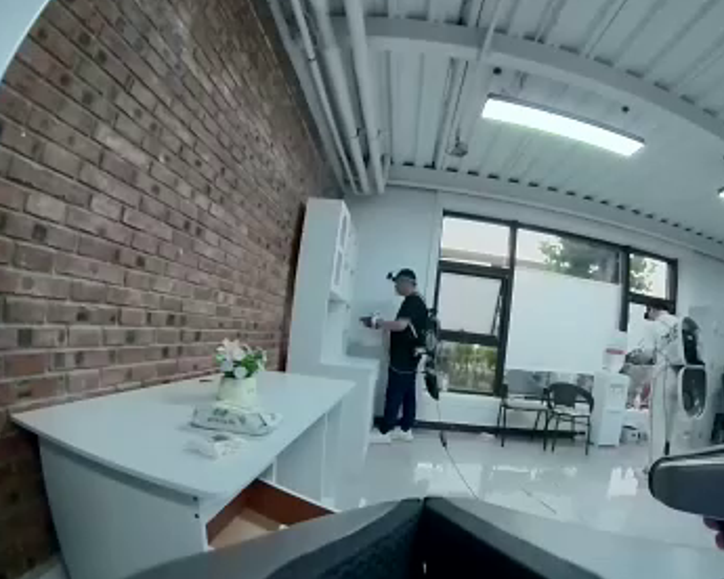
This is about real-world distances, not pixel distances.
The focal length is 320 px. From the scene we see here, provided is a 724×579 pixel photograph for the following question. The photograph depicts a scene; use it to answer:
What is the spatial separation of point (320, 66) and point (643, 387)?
196.81 inches

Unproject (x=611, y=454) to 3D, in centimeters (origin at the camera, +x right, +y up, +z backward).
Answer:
(260.6, -166.0, -238.6)

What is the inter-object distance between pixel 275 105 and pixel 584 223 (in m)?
3.866

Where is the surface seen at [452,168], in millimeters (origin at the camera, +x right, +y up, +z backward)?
(1006, 1430, -3565)

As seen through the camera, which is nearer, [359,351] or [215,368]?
[215,368]

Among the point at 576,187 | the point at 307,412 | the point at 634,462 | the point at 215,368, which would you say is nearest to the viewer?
the point at 307,412

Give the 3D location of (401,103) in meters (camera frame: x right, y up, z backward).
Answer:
(0.300, 1.623, -2.634)

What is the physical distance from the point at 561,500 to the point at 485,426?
146.2cm

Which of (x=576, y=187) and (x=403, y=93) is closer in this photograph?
(x=403, y=93)

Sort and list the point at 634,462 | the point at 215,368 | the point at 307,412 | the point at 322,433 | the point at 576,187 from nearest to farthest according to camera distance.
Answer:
the point at 307,412 → the point at 322,433 → the point at 215,368 → the point at 634,462 → the point at 576,187

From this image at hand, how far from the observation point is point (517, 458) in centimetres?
233.5

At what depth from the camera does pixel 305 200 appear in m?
2.463

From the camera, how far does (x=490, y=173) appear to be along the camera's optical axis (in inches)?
137.44

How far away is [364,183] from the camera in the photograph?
338.7 centimetres

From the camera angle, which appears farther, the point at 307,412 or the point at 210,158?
the point at 210,158

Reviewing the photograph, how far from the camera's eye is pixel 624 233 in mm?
3550

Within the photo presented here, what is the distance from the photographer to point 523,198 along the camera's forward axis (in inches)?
136.93

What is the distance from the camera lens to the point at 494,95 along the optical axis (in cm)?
183.1

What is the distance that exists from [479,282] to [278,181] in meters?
2.645

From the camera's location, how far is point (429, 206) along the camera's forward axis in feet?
12.069

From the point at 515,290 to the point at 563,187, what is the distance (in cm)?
141.5

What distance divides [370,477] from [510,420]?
1.900m

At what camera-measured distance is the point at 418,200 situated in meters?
3.692
